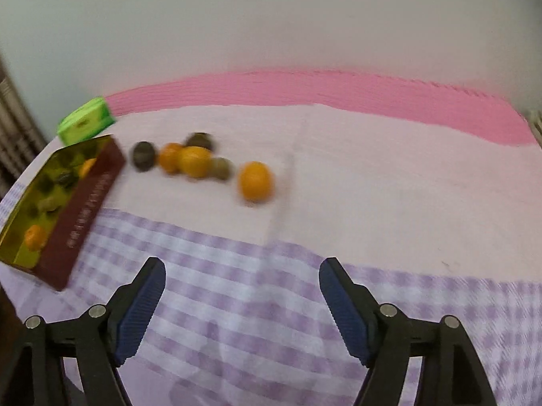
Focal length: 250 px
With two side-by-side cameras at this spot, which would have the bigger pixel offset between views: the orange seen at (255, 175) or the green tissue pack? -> the orange
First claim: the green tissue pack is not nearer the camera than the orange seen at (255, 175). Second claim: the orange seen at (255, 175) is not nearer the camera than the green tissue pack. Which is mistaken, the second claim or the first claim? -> the second claim
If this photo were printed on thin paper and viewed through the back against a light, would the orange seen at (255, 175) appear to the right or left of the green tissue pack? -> left
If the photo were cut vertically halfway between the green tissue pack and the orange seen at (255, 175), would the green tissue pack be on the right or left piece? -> left
